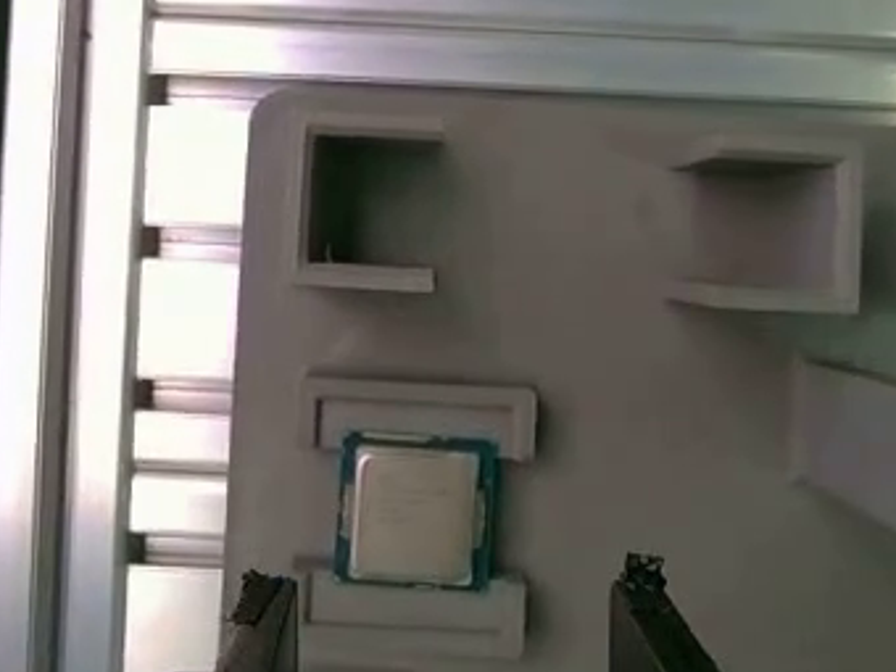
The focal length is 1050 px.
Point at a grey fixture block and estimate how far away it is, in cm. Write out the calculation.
Position in the image: (467, 412)
Opposite edges: (304, 413), (536, 424)
Apparent size = sqrt((536 - 304)^2 + (424 - 413)^2) = 232 px
Physical size: about 5.6 cm
Distance from the camera = focal length * physical size / apparent size = 1050 * 5.6 / 232 = 25.3 cm
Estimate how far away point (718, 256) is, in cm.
26.7
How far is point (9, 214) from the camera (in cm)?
27.2
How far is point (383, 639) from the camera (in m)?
0.25
